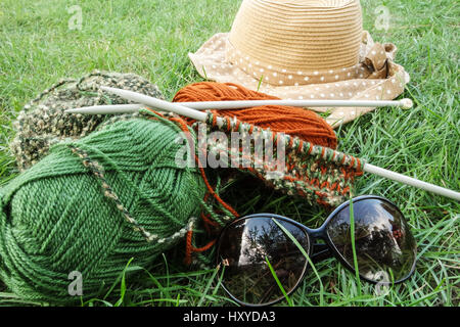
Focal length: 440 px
Of pixel (147,275) and the hat brim at pixel (335,90), the one nearer the lens is pixel (147,275).
Of the sunglasses at pixel (288,244) and pixel (112,241), the camera is farther from the sunglasses at pixel (288,244).
Between the dark tinted lens at pixel (255,255) and the orange ball of yarn at pixel (263,112), the distance is 127 millimeters.
Measured from the camera, the dark tinted lens at pixel (255,255) is 341 millimeters away.
Between the sunglasses at pixel (288,244) and the hat brim at pixel (335,90), the distance is 247 millimeters.
The photo places the orange ball of yarn at pixel (263,112) at a depth of 390 millimeters.
